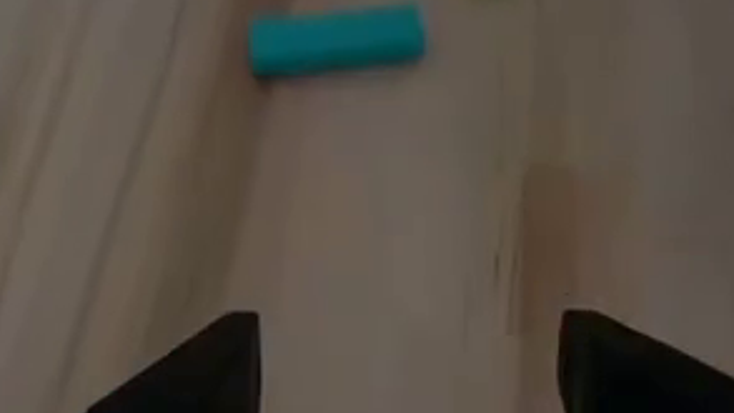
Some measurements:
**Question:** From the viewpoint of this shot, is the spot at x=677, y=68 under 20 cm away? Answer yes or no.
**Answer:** no

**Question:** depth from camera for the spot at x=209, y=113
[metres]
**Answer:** 0.345

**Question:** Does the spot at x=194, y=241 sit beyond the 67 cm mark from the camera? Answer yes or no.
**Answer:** no

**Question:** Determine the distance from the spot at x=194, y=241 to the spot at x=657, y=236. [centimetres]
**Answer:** 18.5

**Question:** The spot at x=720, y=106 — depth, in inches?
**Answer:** 14.2

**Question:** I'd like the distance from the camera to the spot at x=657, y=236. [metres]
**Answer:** 0.329

